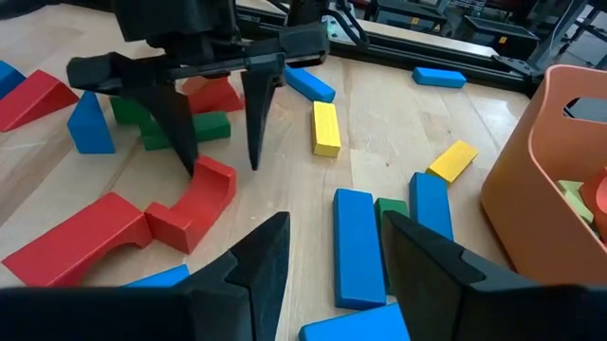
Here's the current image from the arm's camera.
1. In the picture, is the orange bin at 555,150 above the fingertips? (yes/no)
Yes
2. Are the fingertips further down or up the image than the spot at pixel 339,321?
Up
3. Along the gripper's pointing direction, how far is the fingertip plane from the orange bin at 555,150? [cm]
Around 18 cm
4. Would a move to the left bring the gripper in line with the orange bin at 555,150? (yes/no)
No
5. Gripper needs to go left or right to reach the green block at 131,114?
Left
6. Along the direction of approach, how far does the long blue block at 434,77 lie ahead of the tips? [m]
Around 0.36 m
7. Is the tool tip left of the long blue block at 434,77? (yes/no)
Yes
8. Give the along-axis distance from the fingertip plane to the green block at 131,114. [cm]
Around 17 cm
